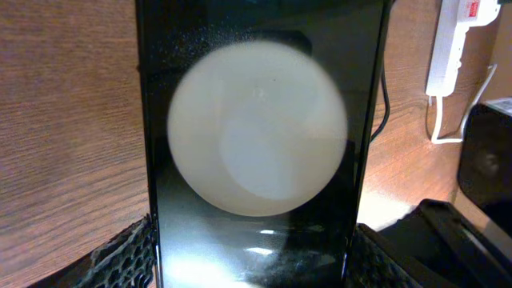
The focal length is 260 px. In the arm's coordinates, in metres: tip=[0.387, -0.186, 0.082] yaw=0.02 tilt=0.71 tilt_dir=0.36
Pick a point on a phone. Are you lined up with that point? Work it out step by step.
Phone: at (256, 245)
Where the gripper would land if lowered straight down: (253, 236)
Error right in the picture ≈ 0.001 m
Error up in the picture ≈ -0.004 m
Picture right, in the arm's axes = (cos(yaw), sin(yaw)) = (cos(0.02), sin(0.02)) = (1.000, 0.020)
Picture up, in the arm's axes = (-sin(yaw), cos(yaw)) = (-0.020, 1.000)
Move = error right × picture right + error up × picture up = 0.001 × (1.000, 0.020) + (-0.004) × (-0.020, 1.000) = (0.001, -0.004) m
Goal = tip + move = (0.387, -0.186) + (0.001, -0.004) = (0.388, -0.190) m
Distance to move = √(0.001² + (-0.004)²) = 0.004 m
Lined up (within 0.02 m)? 0.004 < 0.02, so yes
